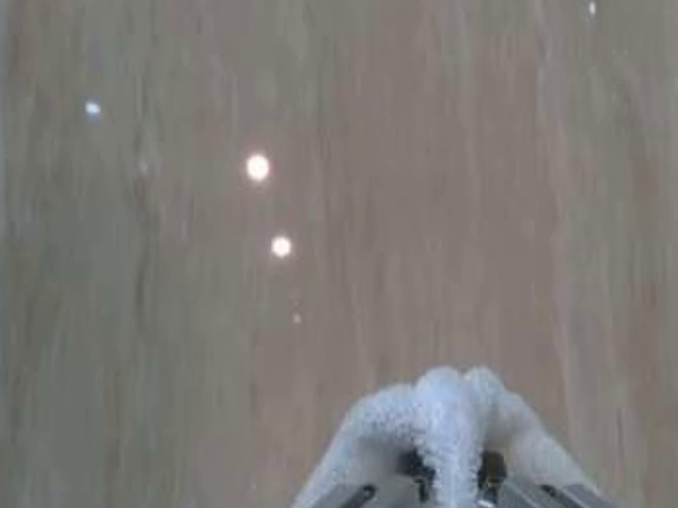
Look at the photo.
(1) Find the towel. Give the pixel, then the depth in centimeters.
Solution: x=450, y=412, 20.5 cm
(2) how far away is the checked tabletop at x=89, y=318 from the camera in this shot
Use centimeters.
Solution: Checked tabletop not found
